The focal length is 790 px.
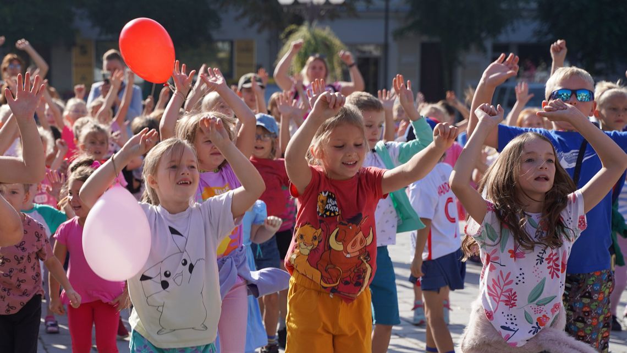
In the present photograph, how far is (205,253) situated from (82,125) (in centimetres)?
389

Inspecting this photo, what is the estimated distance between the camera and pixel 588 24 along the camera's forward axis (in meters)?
31.8

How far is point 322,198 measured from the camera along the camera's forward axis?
152 inches

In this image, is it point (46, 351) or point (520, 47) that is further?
point (520, 47)

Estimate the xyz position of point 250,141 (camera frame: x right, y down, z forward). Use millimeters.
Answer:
(-364, -201, 4594)

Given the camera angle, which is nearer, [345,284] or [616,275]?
[345,284]

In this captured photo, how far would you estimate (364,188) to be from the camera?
3930 mm

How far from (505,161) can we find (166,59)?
80.4 inches

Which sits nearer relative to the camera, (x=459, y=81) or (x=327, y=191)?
(x=327, y=191)

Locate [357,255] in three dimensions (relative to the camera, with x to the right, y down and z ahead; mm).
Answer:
(213, 386, 3871)

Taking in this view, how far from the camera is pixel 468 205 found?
3.75 m

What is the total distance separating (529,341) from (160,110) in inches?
174

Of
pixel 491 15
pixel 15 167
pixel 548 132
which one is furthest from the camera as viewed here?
pixel 491 15

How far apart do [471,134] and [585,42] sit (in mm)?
30852

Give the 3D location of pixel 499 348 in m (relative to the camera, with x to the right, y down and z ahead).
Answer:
(0.87, 0.80, 3.71)

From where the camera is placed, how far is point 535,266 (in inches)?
148

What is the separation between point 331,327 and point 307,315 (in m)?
0.13

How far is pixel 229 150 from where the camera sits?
3.54 metres

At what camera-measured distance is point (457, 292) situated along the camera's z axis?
26.2 ft

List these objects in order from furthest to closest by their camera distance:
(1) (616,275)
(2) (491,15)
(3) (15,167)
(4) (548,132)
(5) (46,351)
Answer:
1. (2) (491,15)
2. (1) (616,275)
3. (5) (46,351)
4. (4) (548,132)
5. (3) (15,167)

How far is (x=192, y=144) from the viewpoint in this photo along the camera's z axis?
4453mm

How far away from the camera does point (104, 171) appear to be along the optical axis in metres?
3.46

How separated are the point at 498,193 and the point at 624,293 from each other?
480 cm
